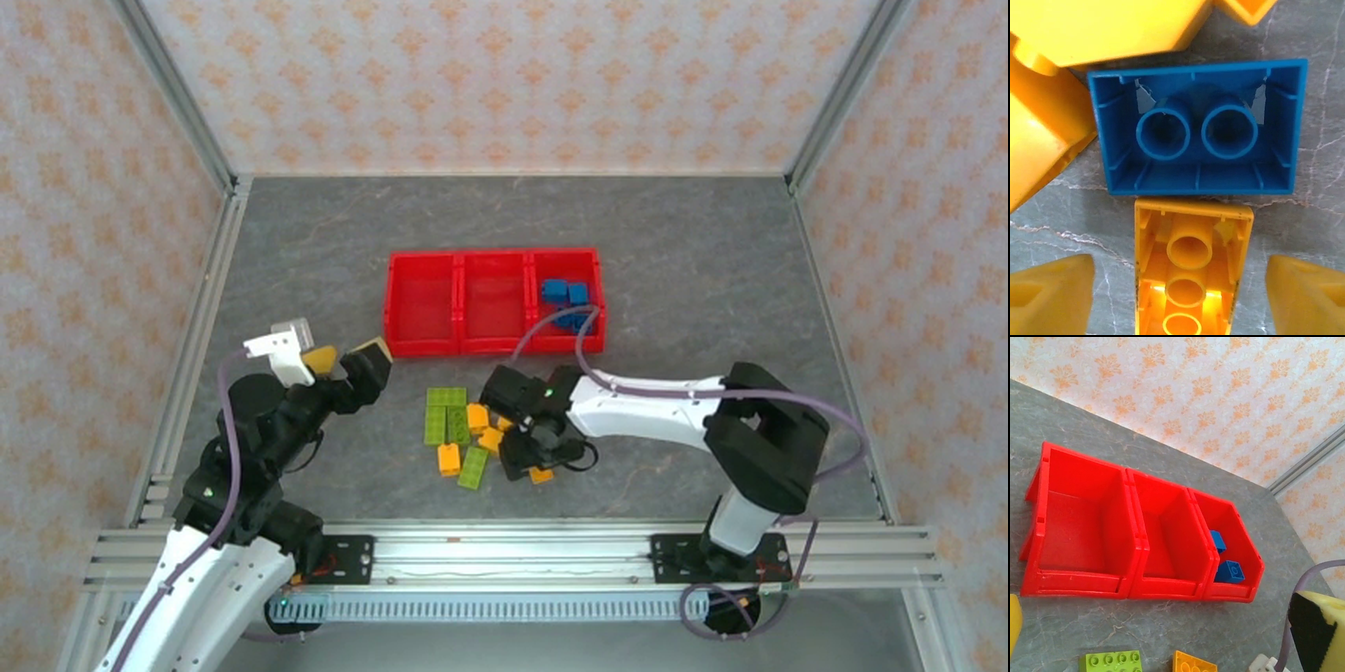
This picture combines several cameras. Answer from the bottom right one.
Operator: Which direction and how far sideways to align the fingertips with the tray @ (1079, 582), in centimetres?
Robot: 7.8 cm left
Operator: how far in front of the tool tip is the tray @ (1079, 582), along the approach
I need it in centimetres.
Robot: 15.8 cm
